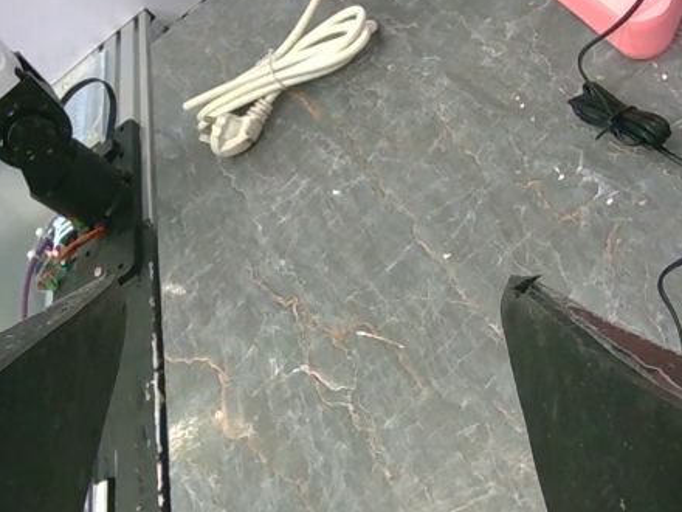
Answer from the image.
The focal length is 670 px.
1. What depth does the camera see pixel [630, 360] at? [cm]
Around 9.7 centimetres.
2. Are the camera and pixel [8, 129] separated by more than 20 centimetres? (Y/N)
Y
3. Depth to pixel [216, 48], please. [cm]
Pixel [216, 48] sits about 64.2 centimetres away.
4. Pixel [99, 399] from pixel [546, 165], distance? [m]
Around 0.296 metres.
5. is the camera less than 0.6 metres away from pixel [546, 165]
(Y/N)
Y
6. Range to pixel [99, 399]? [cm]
Depth: 13.3 centimetres.
